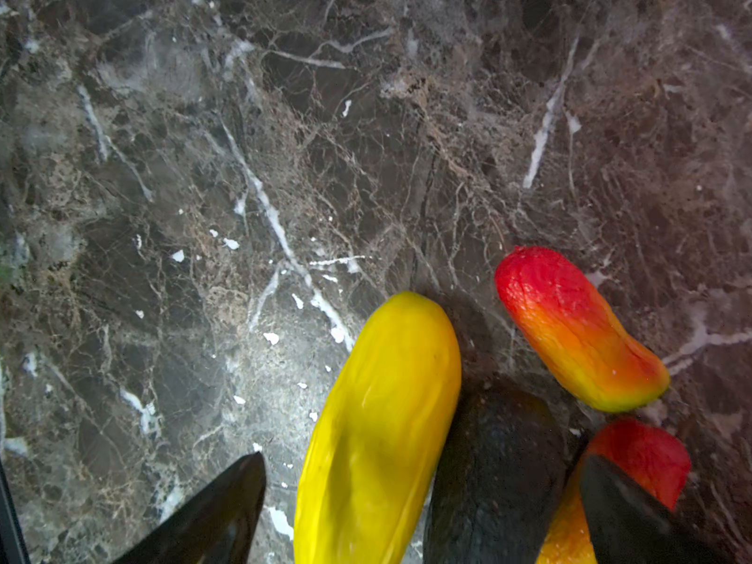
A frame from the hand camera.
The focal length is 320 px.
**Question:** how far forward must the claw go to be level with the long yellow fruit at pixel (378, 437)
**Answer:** 2.1 cm

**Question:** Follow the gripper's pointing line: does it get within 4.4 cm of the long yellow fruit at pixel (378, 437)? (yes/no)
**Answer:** Yes

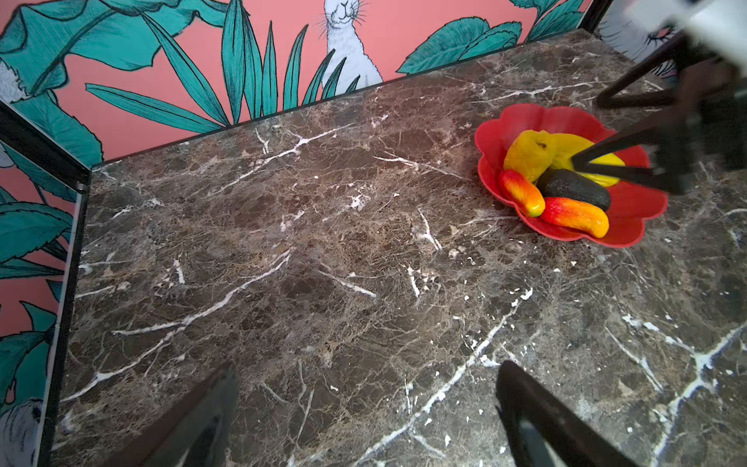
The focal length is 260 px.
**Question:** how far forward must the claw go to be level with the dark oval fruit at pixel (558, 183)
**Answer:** 29.0 cm

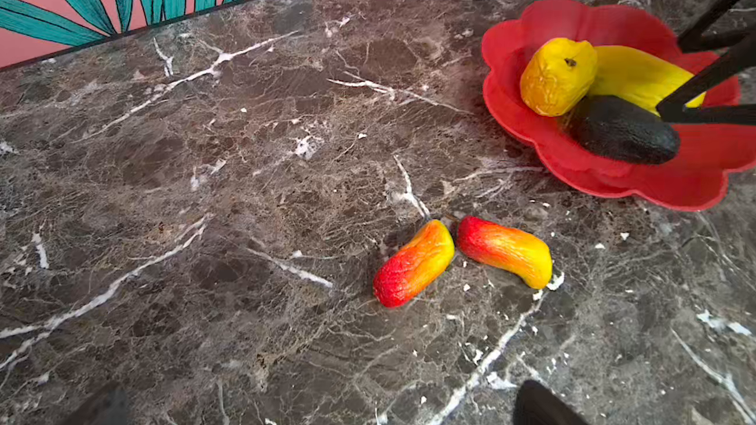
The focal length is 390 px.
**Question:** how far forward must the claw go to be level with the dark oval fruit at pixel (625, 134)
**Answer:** 27.9 cm

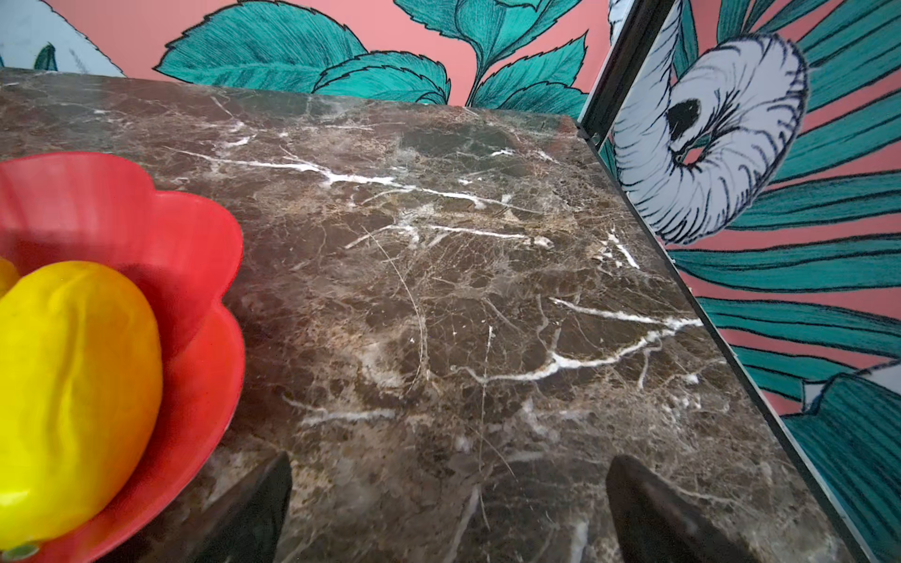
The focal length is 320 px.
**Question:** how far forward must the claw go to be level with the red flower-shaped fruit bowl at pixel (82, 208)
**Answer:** 12.3 cm

